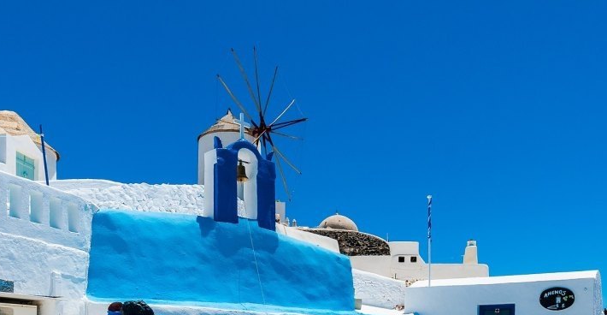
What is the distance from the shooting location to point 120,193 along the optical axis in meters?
19.0

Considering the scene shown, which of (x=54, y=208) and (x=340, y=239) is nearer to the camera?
(x=54, y=208)

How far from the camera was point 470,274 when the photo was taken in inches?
1334

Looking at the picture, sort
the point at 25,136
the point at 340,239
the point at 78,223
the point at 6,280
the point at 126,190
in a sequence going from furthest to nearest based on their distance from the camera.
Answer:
1. the point at 340,239
2. the point at 25,136
3. the point at 126,190
4. the point at 78,223
5. the point at 6,280

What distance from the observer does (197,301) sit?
17.1m

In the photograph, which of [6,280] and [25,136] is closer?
[6,280]

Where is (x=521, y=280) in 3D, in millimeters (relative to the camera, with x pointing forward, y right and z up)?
(21600, 5501, -3102)

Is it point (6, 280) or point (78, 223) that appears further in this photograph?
point (78, 223)

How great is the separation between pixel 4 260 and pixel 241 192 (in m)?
8.26

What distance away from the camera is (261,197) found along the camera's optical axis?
66.9 feet

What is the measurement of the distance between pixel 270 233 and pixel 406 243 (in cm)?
1893

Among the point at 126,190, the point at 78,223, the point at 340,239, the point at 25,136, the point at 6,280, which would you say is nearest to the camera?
the point at 6,280

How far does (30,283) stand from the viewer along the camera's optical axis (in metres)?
14.0

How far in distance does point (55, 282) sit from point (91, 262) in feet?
4.61

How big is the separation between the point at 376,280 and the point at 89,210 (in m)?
10.8

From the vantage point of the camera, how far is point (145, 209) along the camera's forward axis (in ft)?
63.6

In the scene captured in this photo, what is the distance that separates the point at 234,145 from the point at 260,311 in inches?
160

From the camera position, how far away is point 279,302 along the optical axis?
19.4 metres

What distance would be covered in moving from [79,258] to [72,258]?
0.23m

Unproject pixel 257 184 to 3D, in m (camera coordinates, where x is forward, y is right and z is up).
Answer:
(20.40, -1.10, -0.65)

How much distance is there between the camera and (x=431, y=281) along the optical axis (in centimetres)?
2371

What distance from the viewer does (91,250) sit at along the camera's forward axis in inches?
629

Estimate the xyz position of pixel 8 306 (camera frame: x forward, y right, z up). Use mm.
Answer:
(12932, -4521, -2271)
